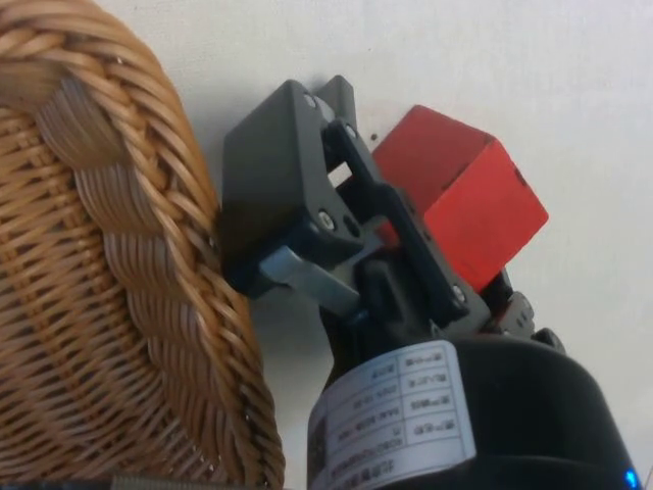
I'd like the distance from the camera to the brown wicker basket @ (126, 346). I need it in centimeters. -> 22.2
